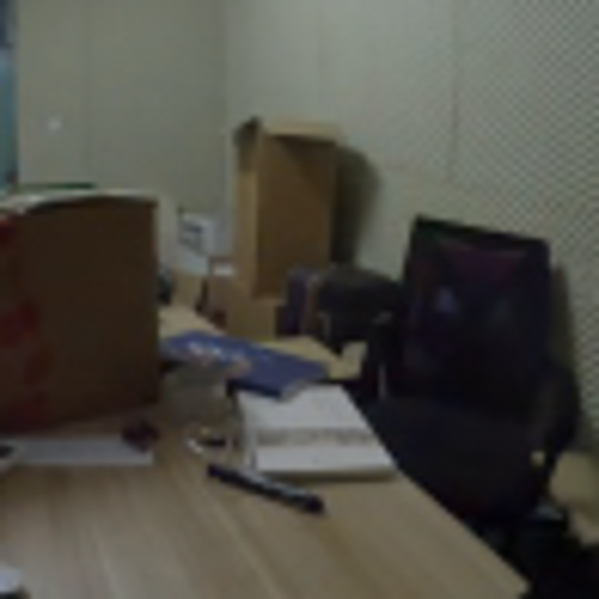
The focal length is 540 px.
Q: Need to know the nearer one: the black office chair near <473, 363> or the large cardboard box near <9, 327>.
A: The large cardboard box
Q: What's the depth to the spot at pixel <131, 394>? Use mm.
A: 761 millimeters
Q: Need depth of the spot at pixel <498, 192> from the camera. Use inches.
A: 70.2 inches
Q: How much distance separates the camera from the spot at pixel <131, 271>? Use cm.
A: 72.6 centimeters
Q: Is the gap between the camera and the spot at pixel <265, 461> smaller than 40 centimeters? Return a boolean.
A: False
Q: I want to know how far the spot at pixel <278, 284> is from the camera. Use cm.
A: 245.4 centimeters
